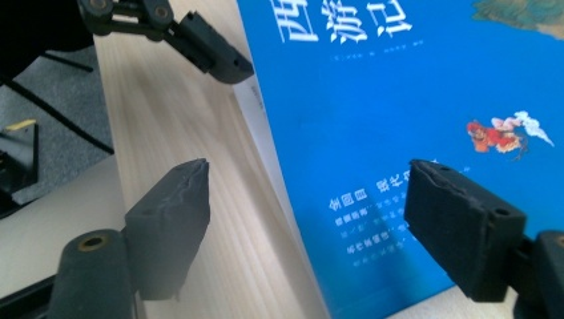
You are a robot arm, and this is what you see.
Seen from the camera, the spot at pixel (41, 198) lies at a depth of twenty-seven centimetres.
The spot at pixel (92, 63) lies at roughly one hundred thirty-three centimetres from the camera.
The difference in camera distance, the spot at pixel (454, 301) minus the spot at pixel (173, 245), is seven centimetres.
